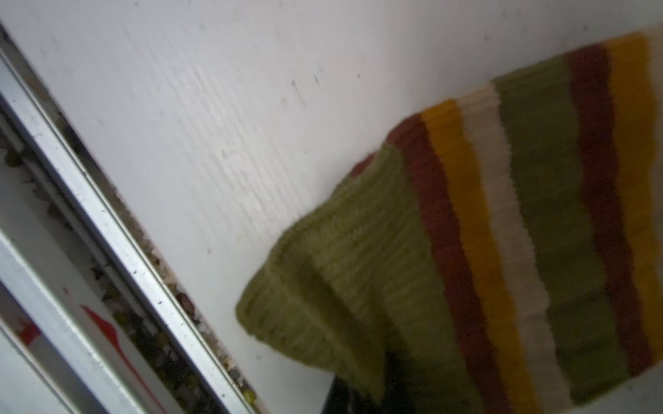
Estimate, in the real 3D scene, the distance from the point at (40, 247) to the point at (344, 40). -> 4.1 inches
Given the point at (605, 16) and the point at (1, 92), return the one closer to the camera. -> the point at (605, 16)
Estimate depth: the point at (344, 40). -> 3.1 inches
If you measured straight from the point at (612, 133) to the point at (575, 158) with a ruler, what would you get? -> 0.4 inches
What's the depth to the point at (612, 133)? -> 2.9 inches
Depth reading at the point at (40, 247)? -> 4.0 inches
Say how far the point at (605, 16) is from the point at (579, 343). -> 3.4 inches
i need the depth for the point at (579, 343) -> 3.3 inches
